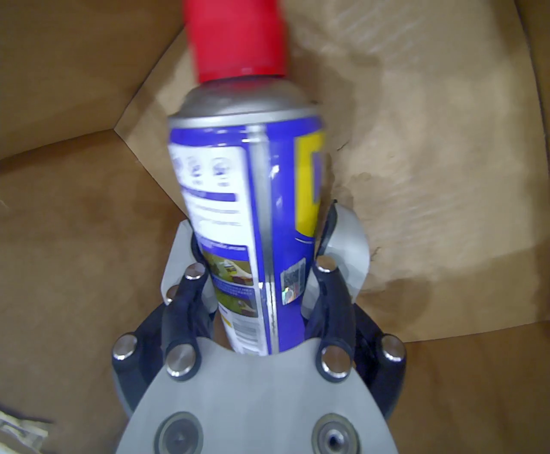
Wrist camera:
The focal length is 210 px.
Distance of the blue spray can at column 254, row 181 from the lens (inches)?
Approximately 2.6 in
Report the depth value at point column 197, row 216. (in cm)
Approximately 8.3 cm
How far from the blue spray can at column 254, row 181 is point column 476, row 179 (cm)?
Approximately 11.9 cm
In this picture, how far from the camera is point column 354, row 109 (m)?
Approximately 0.099 m
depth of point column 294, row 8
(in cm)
Approximately 8.3 cm
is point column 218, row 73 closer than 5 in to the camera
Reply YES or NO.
YES
